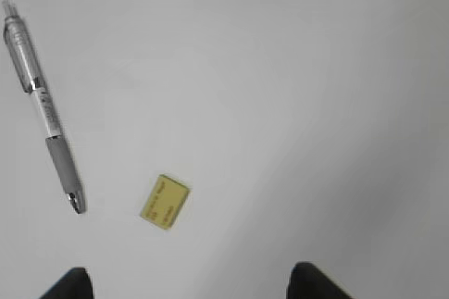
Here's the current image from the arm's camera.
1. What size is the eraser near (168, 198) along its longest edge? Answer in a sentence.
The overall length of the eraser near (168, 198) works out to 0.033 meters.
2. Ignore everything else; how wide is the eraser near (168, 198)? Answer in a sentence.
To fit around the eraser near (168, 198), the fingers should spread 0.022 meters.
